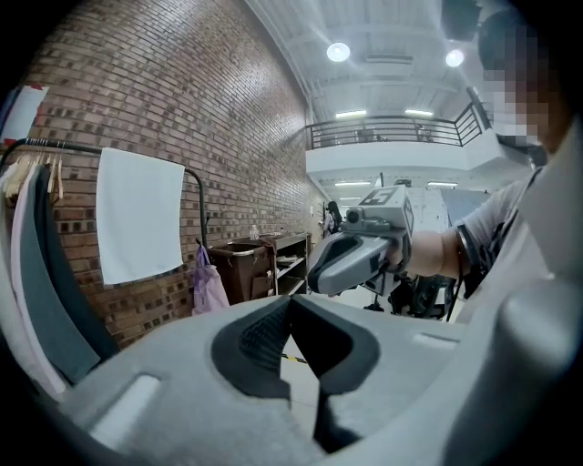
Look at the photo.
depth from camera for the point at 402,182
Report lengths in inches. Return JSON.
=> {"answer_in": 108.4}
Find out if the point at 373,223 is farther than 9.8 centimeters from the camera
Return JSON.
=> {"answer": true}
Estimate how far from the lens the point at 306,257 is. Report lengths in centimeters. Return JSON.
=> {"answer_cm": 172.5}
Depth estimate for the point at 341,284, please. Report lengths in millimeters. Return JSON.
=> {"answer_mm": 128}
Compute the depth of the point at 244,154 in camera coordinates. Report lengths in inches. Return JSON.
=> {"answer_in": 51.5}
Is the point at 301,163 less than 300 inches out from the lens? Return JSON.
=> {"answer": true}
